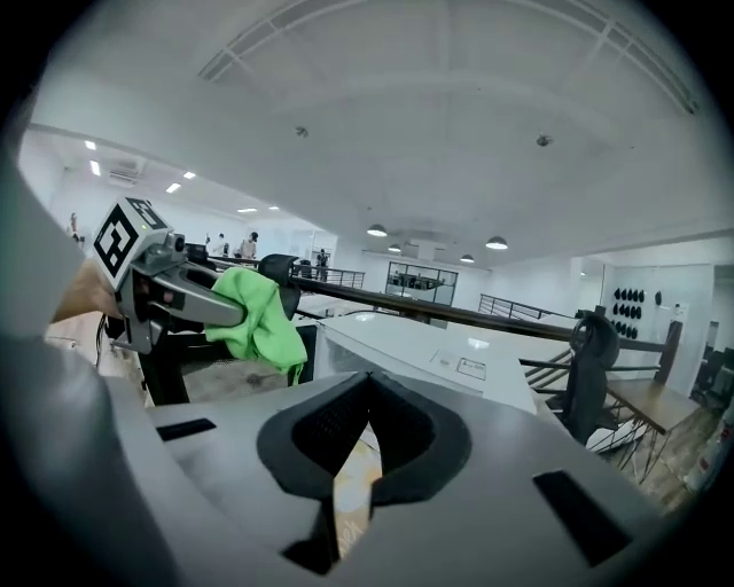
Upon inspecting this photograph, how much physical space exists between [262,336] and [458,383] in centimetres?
27.7

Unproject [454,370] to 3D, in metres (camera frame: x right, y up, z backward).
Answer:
(0.147, -0.142, -0.262)

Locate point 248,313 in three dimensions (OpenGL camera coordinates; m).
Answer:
(-0.137, -0.030, -0.173)

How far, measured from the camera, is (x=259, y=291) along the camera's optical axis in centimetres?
18.4

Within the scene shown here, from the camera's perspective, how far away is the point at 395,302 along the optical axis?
102.8cm

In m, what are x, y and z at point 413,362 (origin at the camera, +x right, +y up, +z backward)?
(0.077, -0.129, -0.278)

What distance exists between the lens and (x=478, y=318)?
856mm

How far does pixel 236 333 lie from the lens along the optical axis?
0.164 metres

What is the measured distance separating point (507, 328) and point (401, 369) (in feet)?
2.814

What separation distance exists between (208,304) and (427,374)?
31.2 cm

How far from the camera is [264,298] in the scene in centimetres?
18.5

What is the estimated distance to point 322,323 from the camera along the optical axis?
417 millimetres

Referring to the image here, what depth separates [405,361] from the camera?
0.924 ft

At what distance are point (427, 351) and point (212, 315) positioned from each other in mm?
355

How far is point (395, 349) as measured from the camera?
0.328m

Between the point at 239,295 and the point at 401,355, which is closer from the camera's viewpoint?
the point at 239,295

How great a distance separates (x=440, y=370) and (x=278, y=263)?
103.4 cm

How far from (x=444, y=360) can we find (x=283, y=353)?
275 millimetres

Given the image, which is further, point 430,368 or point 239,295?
point 430,368

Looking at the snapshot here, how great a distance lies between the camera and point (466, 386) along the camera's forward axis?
0.713 feet
